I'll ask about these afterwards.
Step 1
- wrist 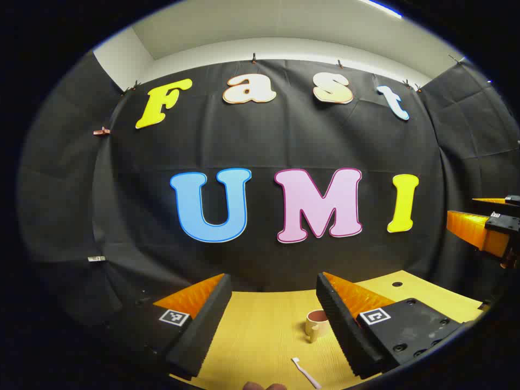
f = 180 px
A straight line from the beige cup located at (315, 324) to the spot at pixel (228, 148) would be 74.1 centimeters long.
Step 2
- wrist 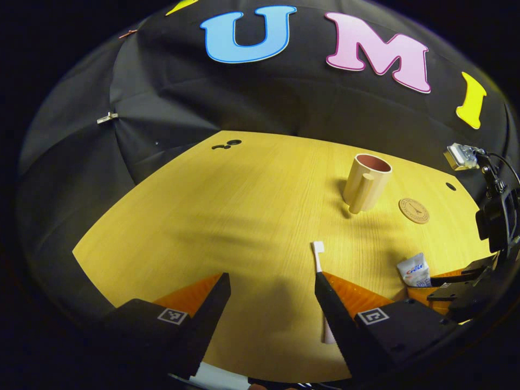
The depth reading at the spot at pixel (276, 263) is 22.8 centimeters.
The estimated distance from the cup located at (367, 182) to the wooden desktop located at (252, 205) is 20.9 centimeters.
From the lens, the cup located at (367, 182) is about 23.8 centimeters away.
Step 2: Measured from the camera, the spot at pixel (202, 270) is 21.9 centimeters away.
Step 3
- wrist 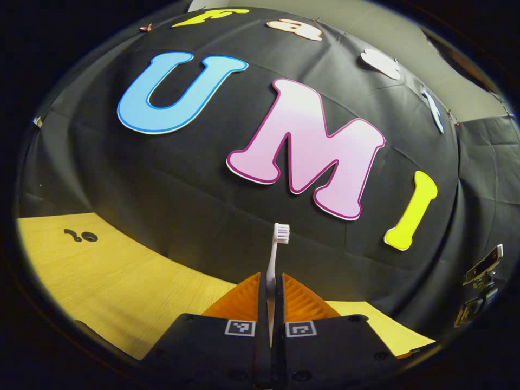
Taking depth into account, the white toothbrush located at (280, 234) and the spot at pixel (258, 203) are 21.6 centimeters apart.
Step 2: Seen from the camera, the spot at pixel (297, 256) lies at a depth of 23.6 centimeters.
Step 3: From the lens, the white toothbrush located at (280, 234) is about 16.5 centimeters away.
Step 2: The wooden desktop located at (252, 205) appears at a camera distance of 32.5 centimeters.
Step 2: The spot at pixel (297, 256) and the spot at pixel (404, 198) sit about 33.0 centimeters from each other.
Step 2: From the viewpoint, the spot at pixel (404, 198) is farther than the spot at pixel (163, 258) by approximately 8.8 centimeters.
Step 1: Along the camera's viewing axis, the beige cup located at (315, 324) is 32.8 centimeters out.
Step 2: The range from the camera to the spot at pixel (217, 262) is 23.2 centimeters.
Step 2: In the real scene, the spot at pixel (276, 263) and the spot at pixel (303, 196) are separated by 16.9 centimeters, point to point.
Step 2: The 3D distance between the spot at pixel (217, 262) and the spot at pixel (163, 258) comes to 9.4 centimeters.
